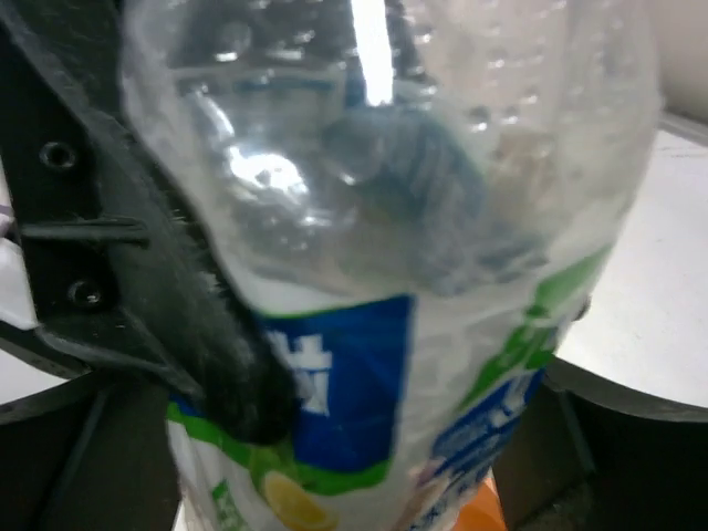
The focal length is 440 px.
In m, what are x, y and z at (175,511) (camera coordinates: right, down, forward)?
(-0.037, 0.049, 0.087)

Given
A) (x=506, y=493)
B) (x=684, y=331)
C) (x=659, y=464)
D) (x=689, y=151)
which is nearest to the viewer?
(x=659, y=464)

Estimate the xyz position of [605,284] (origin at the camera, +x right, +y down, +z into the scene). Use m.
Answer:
(0.330, 0.021, 0.575)

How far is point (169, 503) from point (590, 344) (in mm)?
559

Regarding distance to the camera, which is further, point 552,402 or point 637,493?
point 552,402

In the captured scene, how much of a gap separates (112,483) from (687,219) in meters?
0.701

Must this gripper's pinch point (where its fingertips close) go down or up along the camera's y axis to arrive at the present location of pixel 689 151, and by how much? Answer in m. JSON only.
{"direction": "up", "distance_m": 0.192}

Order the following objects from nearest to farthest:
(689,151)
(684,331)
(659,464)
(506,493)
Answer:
(659,464), (506,493), (684,331), (689,151)

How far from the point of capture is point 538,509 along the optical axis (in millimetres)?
67

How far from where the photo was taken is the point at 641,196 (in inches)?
24.80

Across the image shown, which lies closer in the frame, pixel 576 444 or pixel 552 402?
pixel 576 444

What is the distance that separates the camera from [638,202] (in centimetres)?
62.5

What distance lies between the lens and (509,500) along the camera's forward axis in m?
0.075

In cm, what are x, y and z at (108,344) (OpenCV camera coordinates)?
(-4.4, 1.4, 7.8)

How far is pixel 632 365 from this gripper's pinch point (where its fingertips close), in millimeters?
483

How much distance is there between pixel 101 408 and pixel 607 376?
0.554m

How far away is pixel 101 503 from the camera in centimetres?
6.5

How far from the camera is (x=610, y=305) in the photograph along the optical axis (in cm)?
55.3

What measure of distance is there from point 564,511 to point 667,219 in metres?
0.664

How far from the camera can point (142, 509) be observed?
0.074m

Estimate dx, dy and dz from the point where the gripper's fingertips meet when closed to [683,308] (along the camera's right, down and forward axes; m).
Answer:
(0.388, 0.027, 0.357)

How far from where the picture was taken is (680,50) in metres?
0.634

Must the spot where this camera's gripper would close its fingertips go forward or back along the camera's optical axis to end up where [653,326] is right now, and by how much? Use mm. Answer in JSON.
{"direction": "forward", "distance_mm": 362}

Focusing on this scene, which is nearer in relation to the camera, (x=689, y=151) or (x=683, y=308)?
(x=683, y=308)

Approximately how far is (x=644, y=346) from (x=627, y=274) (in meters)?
0.107

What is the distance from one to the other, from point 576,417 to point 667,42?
2.655 ft

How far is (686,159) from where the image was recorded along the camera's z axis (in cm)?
62.8
